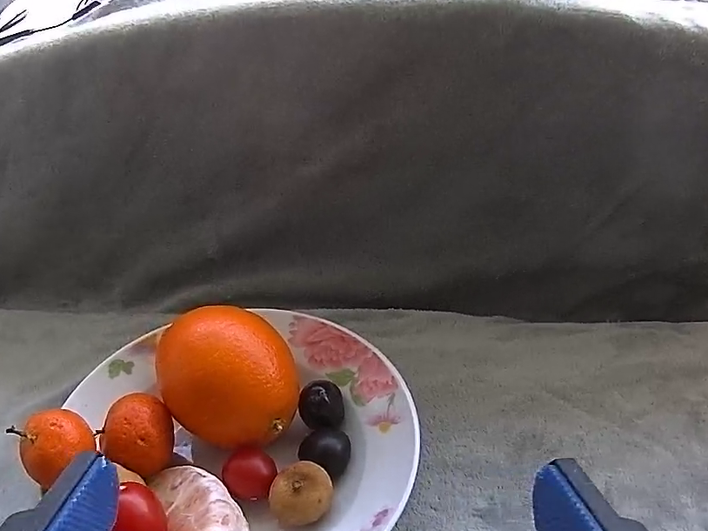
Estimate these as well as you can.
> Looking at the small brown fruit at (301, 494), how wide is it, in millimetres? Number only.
28
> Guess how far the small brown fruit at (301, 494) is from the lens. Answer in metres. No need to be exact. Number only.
0.21
